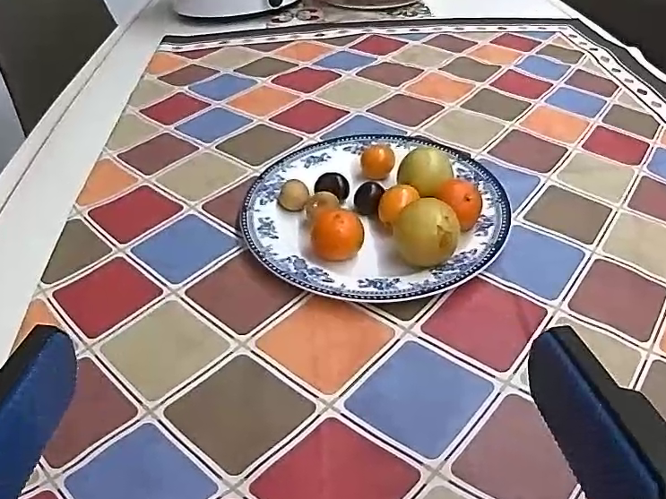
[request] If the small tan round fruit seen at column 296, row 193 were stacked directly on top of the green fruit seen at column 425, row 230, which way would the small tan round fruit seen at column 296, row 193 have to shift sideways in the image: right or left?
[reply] Right.
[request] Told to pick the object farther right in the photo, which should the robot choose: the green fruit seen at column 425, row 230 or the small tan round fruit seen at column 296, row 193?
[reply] The green fruit.
